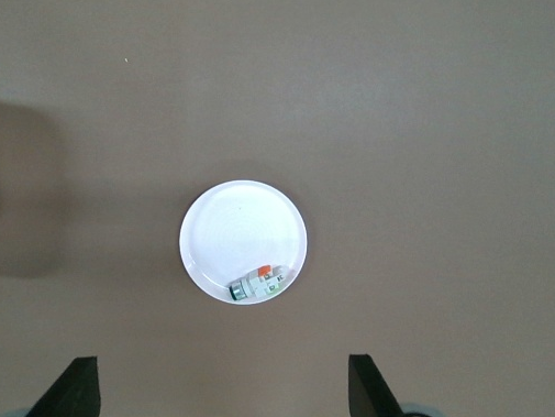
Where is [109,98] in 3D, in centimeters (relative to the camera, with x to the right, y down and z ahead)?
(-23.9, -15.7, 59.0)

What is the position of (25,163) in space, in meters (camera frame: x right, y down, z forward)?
(-0.368, -0.066, 0.597)

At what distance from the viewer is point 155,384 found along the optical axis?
2.177 feet

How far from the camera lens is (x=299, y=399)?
26.77 inches

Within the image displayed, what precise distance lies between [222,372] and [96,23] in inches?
21.61

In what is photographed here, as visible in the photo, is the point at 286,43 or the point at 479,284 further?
the point at 479,284

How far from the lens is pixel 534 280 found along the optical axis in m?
0.666

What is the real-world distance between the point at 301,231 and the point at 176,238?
0.610 ft

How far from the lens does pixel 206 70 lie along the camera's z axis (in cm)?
59.1

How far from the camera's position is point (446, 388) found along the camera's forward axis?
689mm

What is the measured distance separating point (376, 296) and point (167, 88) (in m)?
0.436

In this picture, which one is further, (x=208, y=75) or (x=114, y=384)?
(x=114, y=384)

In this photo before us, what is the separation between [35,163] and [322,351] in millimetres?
517

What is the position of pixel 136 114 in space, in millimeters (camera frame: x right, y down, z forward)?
(-201, -134, 596)

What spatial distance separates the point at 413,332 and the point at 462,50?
0.421 meters

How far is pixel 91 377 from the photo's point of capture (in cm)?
14.0

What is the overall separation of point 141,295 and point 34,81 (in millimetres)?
346

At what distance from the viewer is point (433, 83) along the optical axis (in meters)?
0.610

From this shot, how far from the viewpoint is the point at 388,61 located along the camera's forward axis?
602 millimetres

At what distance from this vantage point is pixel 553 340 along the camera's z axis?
0.684m

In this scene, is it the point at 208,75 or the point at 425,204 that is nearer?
the point at 208,75
